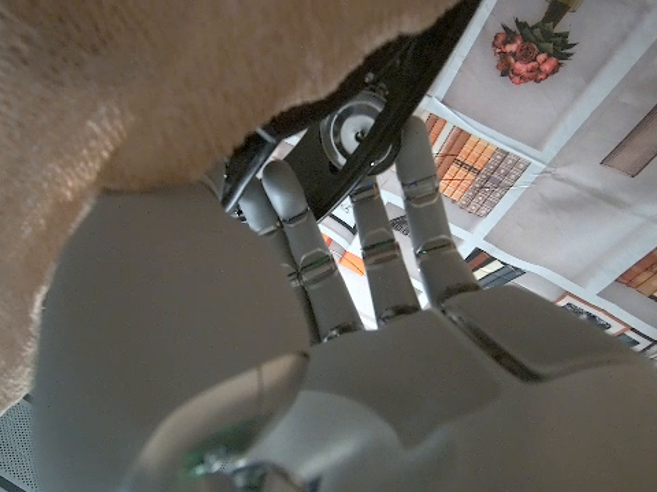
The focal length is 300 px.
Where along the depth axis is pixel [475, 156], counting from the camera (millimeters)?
Approximately 534 millimeters.
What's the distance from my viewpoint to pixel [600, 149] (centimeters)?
About 49.0 centimeters.
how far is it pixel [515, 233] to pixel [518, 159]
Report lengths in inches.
roughly 4.8 inches
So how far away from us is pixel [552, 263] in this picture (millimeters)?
Depth: 586 millimeters.
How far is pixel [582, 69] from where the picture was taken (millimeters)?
It's 451 millimeters away.
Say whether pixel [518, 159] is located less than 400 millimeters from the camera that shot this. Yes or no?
no
